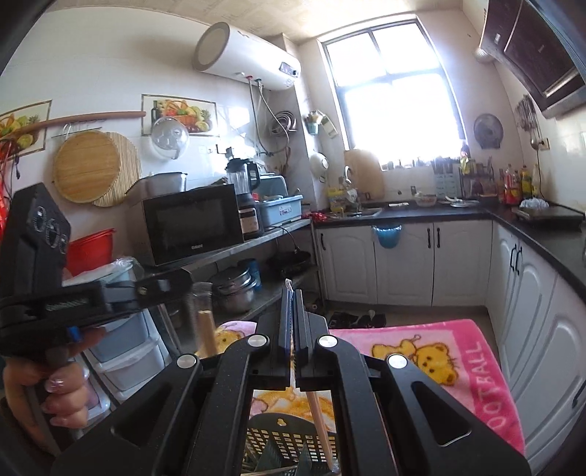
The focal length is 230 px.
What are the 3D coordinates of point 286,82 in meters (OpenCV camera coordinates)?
(-0.038, -1.345, 1.559)

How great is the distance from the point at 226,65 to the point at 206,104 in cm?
31.8

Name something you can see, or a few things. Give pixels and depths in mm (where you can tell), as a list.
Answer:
- pale wooden chopstick [320,424]
- black basket [289,444]
- pink blanket [432,351]: 408 mm

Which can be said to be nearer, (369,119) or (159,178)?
(159,178)

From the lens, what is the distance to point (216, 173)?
139.4 centimetres

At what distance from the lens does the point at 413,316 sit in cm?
134.5

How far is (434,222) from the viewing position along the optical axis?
3.770 ft

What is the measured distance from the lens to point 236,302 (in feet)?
3.44

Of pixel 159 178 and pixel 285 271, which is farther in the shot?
pixel 285 271

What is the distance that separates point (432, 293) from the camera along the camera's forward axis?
125.8 cm

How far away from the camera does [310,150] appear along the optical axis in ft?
6.01

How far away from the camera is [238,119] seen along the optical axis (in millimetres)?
1530

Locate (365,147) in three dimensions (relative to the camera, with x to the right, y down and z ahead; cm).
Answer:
(69.2, -86.9, 186.9)

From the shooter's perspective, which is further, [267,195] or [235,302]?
[267,195]

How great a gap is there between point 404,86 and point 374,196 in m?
1.12

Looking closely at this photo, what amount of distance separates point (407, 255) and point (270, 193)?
104.3 cm

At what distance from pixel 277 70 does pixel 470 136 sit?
1.63 metres

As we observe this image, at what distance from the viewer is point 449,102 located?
4.266 ft
